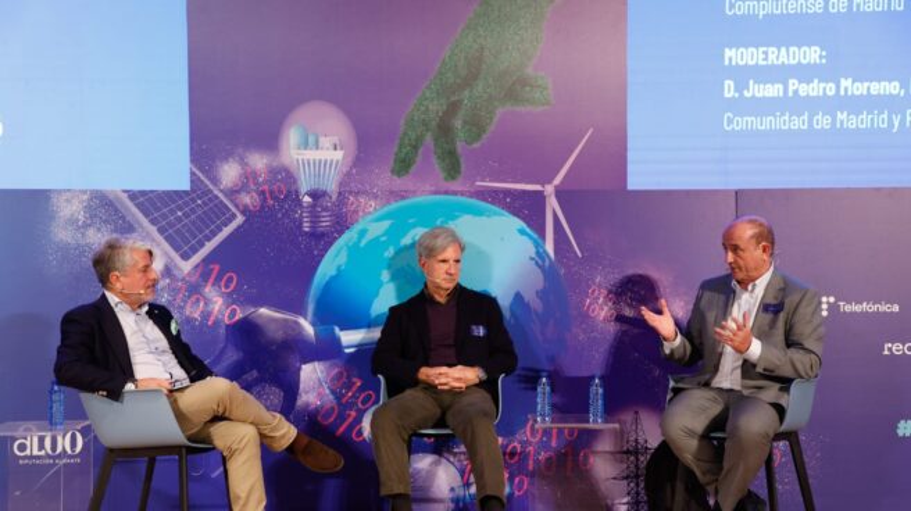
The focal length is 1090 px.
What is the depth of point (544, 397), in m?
5.426
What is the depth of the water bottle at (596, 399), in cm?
541.8
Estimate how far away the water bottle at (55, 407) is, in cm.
526.2
